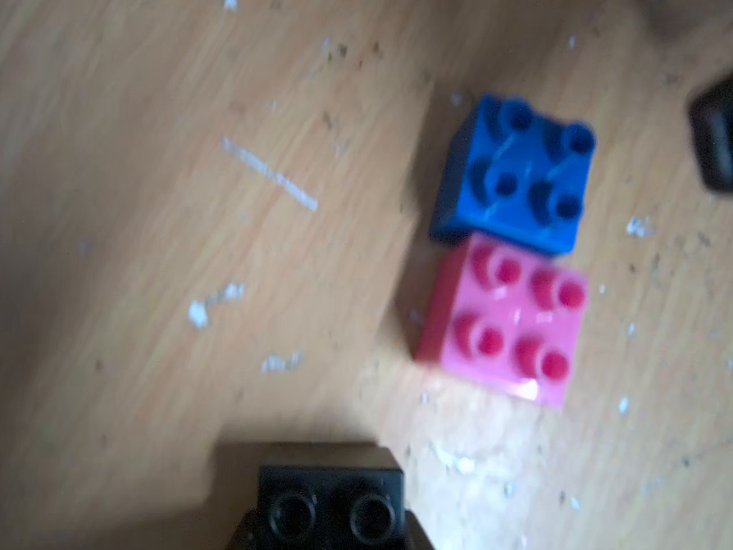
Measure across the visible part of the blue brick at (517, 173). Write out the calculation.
Actual size: about 3.0 cm
Endpoints: (502, 237), (533, 110)
Size in pixels = sqrt((533 - 502)^2 + (237 - 110)^2) = 131 px
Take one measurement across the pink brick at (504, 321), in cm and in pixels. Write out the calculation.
Actual size: about 3.2 cm
Endpoints: (484, 384), (528, 252)
Size in pixels = sqrt((528 - 484)^2 + (384 - 252)^2) = 139 px
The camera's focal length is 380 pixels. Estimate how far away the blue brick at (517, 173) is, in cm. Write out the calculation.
Depth = focal length * actual size / size in pixels = 380 * 3.0 / 131 = 8.7 cm
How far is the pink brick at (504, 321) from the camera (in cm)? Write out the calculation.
Depth = focal length * actual size / size in pixels = 380 * 3.2 / 139 = 8.7 cm
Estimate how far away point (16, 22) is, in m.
0.100
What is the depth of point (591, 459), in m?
0.106
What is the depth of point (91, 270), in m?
0.096
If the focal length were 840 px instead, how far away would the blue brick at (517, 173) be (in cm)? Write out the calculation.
Depth = focal length * actual size / size in pixels = 840 * 3.0 / 131 = 19.2 cm
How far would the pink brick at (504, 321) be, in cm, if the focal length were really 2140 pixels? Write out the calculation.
Depth = focal length * actual size / size in pixels = 2140 * 3.2 / 139 = 49.3 cm
